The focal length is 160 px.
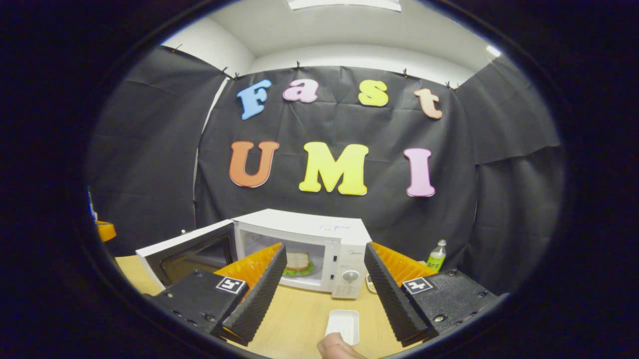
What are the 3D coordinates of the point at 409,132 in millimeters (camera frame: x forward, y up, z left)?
(781, 329, -511)

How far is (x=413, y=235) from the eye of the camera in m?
0.715

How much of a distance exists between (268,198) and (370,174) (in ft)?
1.823

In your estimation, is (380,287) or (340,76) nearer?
(380,287)

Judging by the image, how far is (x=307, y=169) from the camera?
853mm

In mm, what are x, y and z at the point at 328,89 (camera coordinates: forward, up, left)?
(881, 702, -45)

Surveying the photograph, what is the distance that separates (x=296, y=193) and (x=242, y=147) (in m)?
0.443

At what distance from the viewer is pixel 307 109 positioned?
875 mm

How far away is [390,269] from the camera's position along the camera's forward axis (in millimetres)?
93

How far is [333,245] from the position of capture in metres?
0.391

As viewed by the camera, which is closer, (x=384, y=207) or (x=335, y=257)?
(x=335, y=257)

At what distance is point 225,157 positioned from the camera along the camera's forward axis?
83.5 centimetres

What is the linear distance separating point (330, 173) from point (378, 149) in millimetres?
304

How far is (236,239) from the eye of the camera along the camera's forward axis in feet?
1.429

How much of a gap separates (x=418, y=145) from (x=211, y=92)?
139.7 centimetres

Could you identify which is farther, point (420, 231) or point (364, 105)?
point (364, 105)

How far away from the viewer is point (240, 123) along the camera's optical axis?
0.859 meters

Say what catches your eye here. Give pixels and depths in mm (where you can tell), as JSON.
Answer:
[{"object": "wooden table", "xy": [299, 314]}, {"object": "sandwich", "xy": [298, 264], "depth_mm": 478}]
